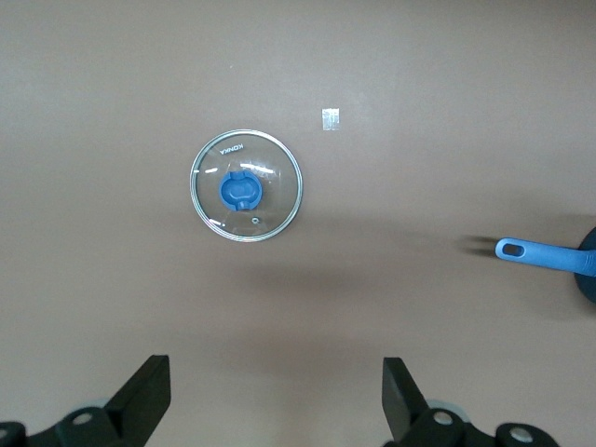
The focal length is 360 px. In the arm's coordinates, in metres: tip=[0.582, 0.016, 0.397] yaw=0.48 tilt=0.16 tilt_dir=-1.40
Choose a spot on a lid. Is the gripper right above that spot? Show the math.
Lid: at (245, 174)
Spot straight below the gripper: (307, 205)
Gap right in the picture ≈ -0.083 m
Gap up in the picture ≈ 0.052 m
Picture right, in the arm's axes = (cos(yaw), sin(yaw)) = (cos(0.48), sin(0.48)) = (0.887, 0.462)
Picture up, in the arm's axes = (-sin(yaw), cos(yaw)) = (-0.462, 0.887)
Move = gap right · picture right + gap up · picture up = -0.083 · (0.887, 0.462) + 0.052 · (-0.462, 0.887) = (-0.098, 0.008) m
New position = tip + move = (0.582, 0.016) + (-0.098, 0.008) = (0.484, 0.024) m
Length of the move = √((-0.098)² + 0.008²) = 0.098 m
Lined up (within 0.02 m)? 0.098 ≥ 0.02, so no
